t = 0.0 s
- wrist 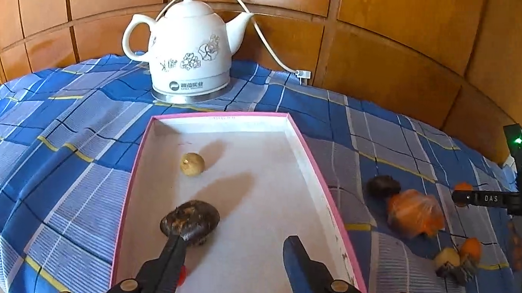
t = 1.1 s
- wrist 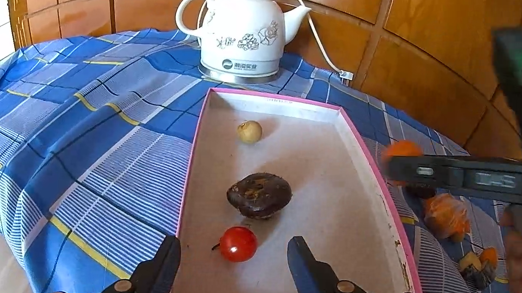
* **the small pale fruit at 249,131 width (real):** 2.7 cm.
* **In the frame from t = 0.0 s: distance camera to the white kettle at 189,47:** 31.5 cm.
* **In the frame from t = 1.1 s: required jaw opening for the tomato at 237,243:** 2.6 cm.
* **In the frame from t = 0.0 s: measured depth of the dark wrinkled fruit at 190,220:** 18.1 cm.
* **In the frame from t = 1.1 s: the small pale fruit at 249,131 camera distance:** 24.5 cm.
